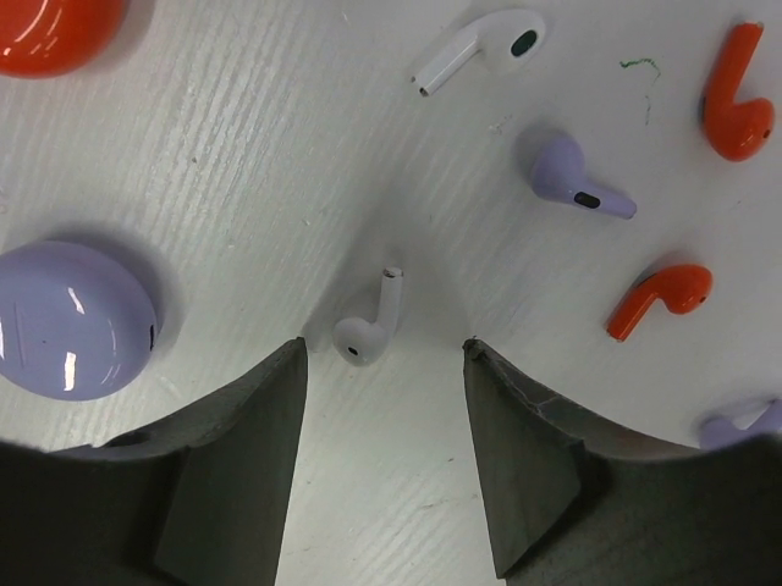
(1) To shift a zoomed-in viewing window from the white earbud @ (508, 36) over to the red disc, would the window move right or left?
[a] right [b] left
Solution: b
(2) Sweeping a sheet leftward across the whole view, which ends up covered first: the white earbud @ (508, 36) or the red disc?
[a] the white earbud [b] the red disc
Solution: a
